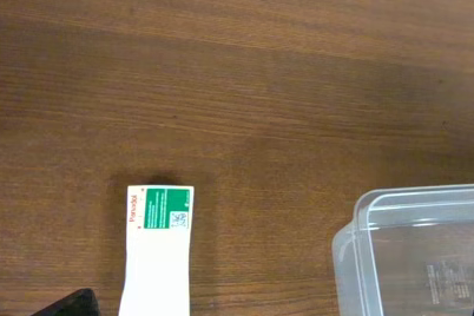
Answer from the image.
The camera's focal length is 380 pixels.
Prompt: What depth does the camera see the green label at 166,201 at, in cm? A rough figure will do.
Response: About 30 centimeters.

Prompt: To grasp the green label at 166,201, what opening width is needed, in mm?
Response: About 33 millimeters.

